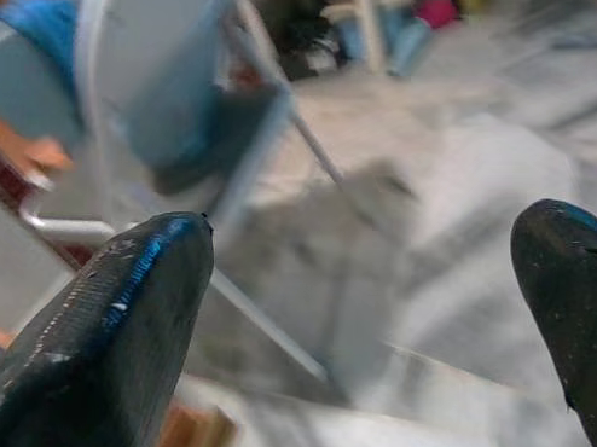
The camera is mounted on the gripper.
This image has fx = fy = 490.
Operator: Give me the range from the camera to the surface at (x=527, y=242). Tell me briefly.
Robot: Measured from the camera, the surface at (x=527, y=242) is 0.094 meters away.
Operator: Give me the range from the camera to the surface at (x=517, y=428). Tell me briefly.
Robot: Measured from the camera, the surface at (x=517, y=428) is 0.745 meters away.
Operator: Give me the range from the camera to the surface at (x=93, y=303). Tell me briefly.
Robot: Measured from the camera, the surface at (x=93, y=303) is 0.065 meters away.
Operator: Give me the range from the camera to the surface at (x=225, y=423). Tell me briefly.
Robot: Measured from the camera, the surface at (x=225, y=423) is 0.889 meters away.
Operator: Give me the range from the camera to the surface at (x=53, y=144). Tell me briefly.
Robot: Measured from the camera, the surface at (x=53, y=144) is 0.961 meters away.
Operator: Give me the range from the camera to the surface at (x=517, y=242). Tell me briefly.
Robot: Measured from the camera, the surface at (x=517, y=242) is 0.100 meters away.
